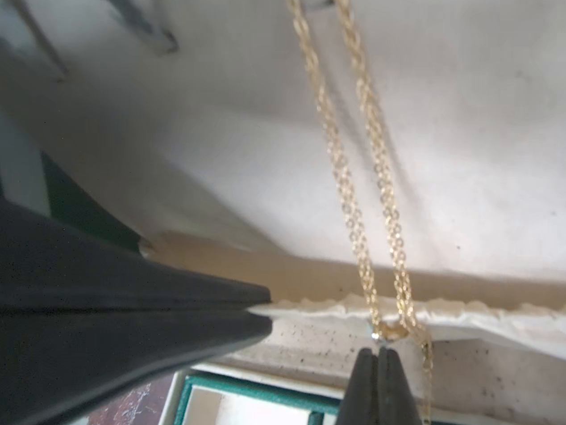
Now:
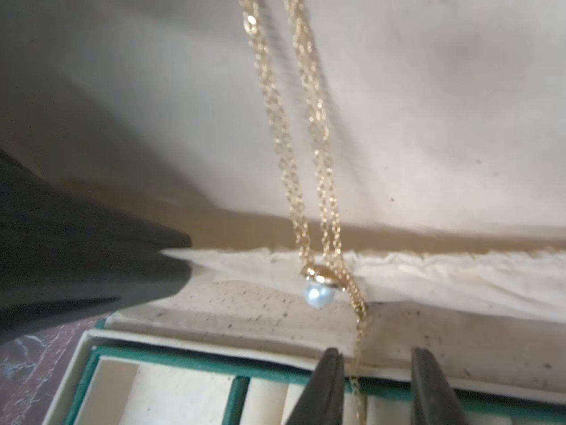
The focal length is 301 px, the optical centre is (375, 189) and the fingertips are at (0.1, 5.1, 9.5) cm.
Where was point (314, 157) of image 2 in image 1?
[381, 213]
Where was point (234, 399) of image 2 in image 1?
out of view
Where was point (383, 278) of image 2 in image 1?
[454, 328]
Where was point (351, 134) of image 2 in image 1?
[417, 193]
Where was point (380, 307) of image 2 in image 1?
[446, 345]
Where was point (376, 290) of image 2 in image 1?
[444, 333]
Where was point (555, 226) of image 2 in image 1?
out of view
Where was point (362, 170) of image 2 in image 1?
[428, 223]
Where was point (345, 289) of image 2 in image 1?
[413, 332]
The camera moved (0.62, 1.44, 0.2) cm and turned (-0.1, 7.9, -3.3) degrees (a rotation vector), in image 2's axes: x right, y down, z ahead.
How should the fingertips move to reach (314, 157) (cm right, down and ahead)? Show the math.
Same point in image 1: (381, 213)
Lens distortion: small
Corrected for the turn = (381, 213) rotated by (0.1, -7.9, 3.3) degrees = (338, 212)
Shift in y = 212 - 157 = 55 px
Pixels from centre = 212 - 189 = 23 px
Depth = (focal length * move down - pixels from centre * move ahead) / shift = (301 * 1.44 - 23 * 0.2) / 55 = (433.44 - 4.6) / 55 = 428.84 / 55 = 7.8 cm
Right of the camera = (x - centre x) * depth / focal length = (314 - 375) * 7.8 / 301 = -1.6 cm
Down from the camera = (y - centre y) * depth / focal length = (157 - 189) * 7.8 / 301 = -0.8 cm
From the fingertips = (right, down, depth) - fingertips = (-1.6, -0.8, 7.8) - (0.1, 5.1, 9.5) = (-1.7, -5.9, -1.7) cm
Would closing now pinch that exact spot? no
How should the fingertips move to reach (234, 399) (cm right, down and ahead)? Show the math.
Same point in image 1: out of view, so can't triangulate
Depth ≈ 11.2 cm
Right of the camera ≈ -5.3 cm
Down from the camera ≈ 7.3 cm
From the fingertips = (right, down, depth) - fingertips = (-5.3, 7.3, 11.2) - (0.1, 5.1, 9.5) = (-5.4, 2.2, 1.7) cm
Would closing now pinch that exact spot? no
